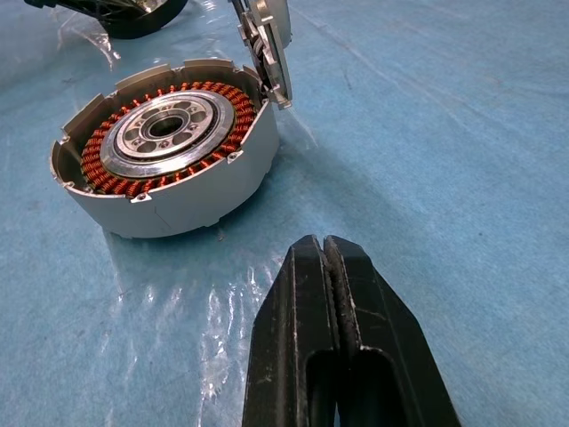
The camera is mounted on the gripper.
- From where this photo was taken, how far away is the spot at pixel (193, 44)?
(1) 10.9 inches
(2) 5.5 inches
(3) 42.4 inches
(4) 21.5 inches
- 1
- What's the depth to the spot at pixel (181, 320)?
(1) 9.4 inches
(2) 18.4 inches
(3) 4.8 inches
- 3
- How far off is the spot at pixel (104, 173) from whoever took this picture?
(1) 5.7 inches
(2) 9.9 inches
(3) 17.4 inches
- 1
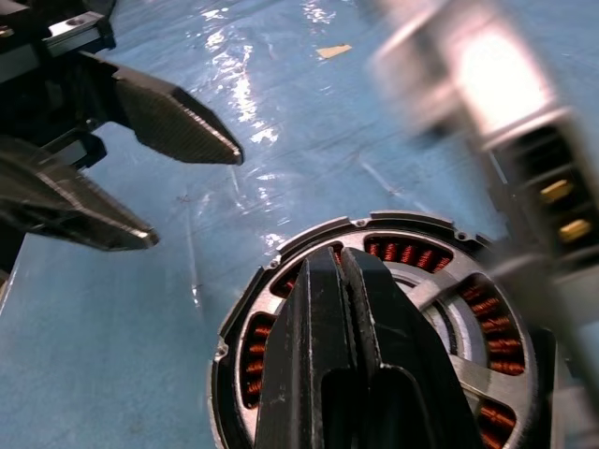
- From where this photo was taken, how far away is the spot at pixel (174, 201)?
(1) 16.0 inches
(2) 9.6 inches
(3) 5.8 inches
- 2
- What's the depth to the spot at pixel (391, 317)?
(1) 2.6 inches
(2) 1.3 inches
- 1
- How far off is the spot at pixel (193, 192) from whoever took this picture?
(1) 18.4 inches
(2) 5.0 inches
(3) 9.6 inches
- 3
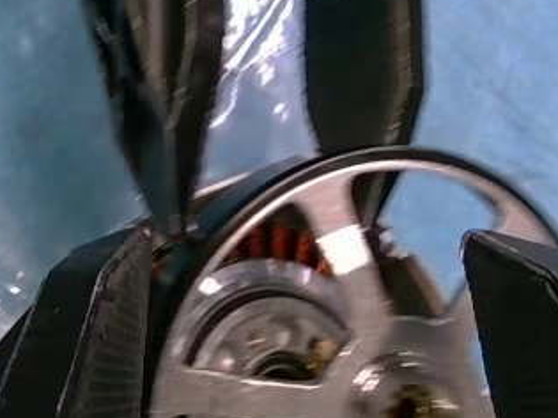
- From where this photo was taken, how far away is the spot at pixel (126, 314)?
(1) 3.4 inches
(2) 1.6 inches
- 1
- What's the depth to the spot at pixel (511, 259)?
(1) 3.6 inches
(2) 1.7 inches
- 1
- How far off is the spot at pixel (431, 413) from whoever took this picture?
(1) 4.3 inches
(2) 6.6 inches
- 1
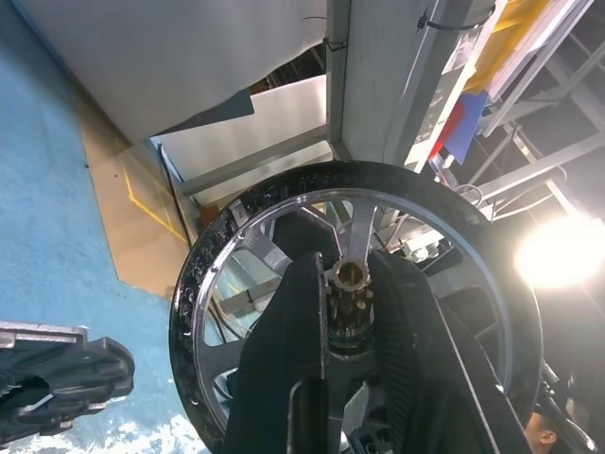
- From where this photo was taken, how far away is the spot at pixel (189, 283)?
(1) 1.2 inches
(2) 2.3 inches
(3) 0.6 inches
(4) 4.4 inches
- 4
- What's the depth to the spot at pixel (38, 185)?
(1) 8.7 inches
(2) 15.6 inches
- 2
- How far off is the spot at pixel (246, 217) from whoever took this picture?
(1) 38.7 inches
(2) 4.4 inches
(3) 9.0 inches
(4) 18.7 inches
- 2
